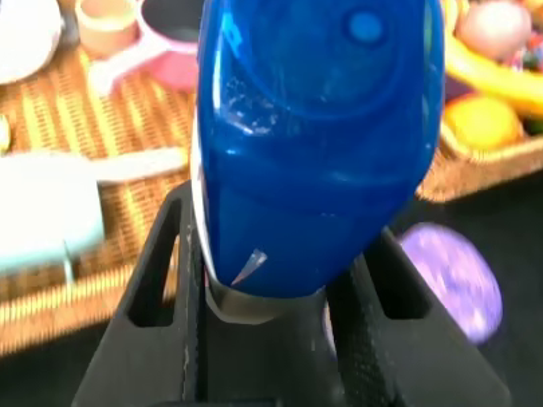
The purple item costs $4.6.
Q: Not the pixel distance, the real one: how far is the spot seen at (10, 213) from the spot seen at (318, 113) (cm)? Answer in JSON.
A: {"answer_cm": 24.4}
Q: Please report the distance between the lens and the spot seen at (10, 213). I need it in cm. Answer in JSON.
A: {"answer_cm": 23.7}
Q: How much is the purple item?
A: The purple item costs $4.6.
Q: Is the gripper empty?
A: No, it's holding something.
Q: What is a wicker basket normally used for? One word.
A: Storage
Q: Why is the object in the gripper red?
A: The object in the gripper is actually blue, not red.
